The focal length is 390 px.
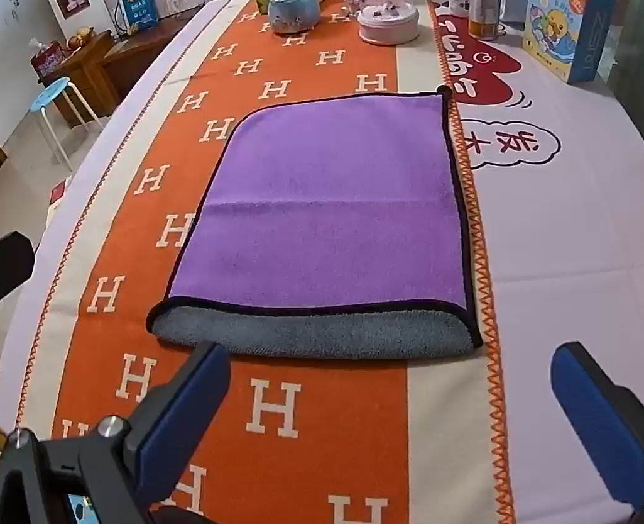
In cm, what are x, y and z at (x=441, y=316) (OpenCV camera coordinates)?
(9.2, 4.3, 28.7)

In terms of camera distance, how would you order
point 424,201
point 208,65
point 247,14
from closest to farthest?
point 424,201 → point 208,65 → point 247,14

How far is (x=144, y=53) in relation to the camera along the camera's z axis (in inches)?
76.92

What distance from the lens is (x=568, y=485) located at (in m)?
0.209

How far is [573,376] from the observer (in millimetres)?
85

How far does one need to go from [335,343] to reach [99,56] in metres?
2.681

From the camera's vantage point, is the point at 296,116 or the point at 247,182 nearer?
the point at 247,182

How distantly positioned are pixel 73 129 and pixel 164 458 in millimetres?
3024

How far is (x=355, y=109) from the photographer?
0.469 metres

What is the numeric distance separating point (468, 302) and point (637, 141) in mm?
351

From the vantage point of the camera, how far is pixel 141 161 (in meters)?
0.523

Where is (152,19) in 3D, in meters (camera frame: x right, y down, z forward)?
(-1.222, -1.560, 2.029)

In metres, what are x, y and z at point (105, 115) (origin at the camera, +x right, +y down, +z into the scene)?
(-1.556, -0.952, 2.229)

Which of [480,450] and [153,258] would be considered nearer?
[480,450]

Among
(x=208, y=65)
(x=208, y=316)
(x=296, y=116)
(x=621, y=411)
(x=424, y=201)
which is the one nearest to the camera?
(x=621, y=411)

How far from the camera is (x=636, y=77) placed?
49.5 centimetres

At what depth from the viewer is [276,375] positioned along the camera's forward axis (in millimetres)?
314

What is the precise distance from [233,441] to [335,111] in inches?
15.71

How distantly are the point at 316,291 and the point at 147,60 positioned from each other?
2368mm

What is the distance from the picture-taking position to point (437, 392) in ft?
0.910

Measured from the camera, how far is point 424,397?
0.278 metres

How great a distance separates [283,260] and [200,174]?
7.64 inches
